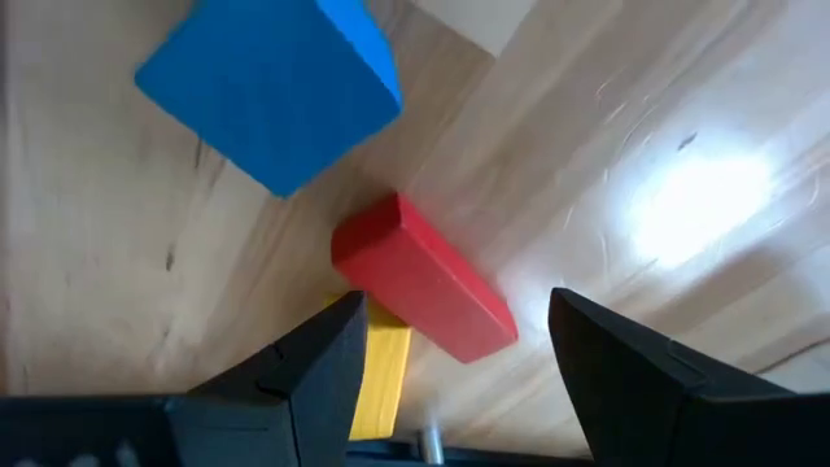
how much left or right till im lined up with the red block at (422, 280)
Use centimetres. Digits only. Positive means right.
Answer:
-1.1
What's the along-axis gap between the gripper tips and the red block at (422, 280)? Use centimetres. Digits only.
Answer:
1.7
